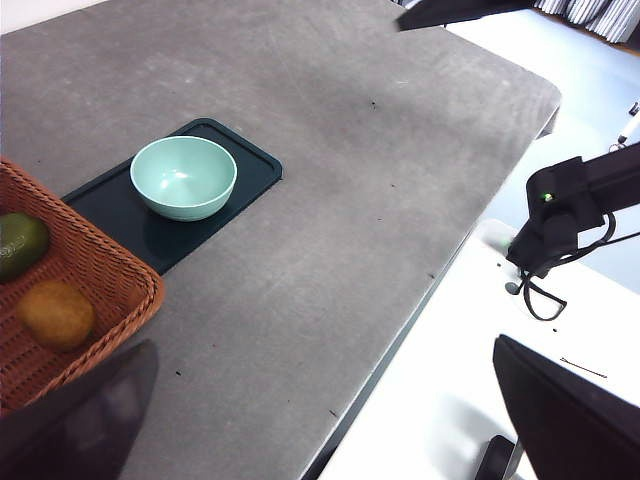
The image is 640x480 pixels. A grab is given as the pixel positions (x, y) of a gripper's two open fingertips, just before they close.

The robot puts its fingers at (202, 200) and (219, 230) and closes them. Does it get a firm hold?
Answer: Yes

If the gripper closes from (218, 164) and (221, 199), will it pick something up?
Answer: No

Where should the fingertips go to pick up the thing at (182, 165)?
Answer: [[205, 199], [248, 207]]

